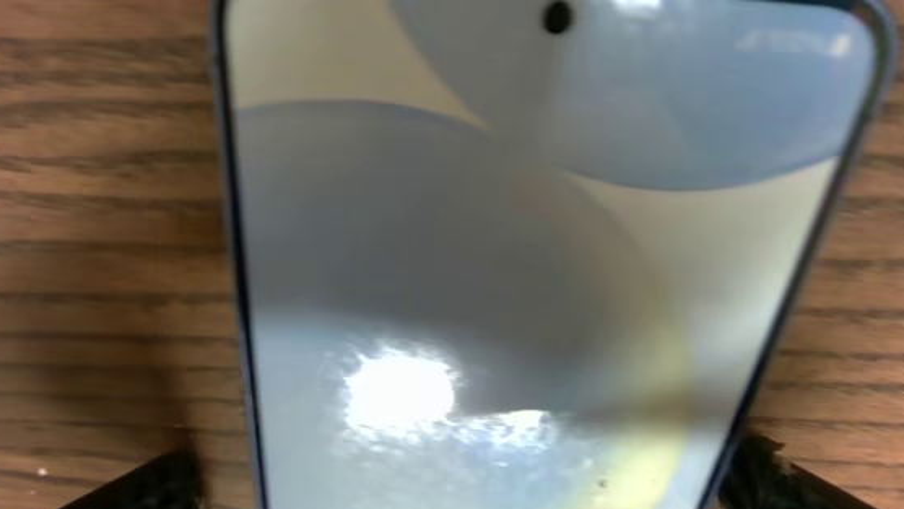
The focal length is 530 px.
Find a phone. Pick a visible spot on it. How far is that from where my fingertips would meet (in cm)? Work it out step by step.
Where the fingertips would meet: pixel (443, 481), depth ~ 9.5 cm
Phone: pixel (535, 176), depth ~ 7.0 cm
Forward = object depth - fingertip depth = 7.0 - 9.5 = -2.5 cm
Right of the fingertips ~ 1.2 cm
Down from the fingertips ~ -4.9 cm
Distance = sqrt(forward**2 + right**2 + down**2) = sqrt((-2.5)**2 + 1.2**2 + (-4.9)**2) = 5.6 cm
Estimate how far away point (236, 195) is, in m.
0.073
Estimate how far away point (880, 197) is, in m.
0.073
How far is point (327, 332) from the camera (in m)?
0.081
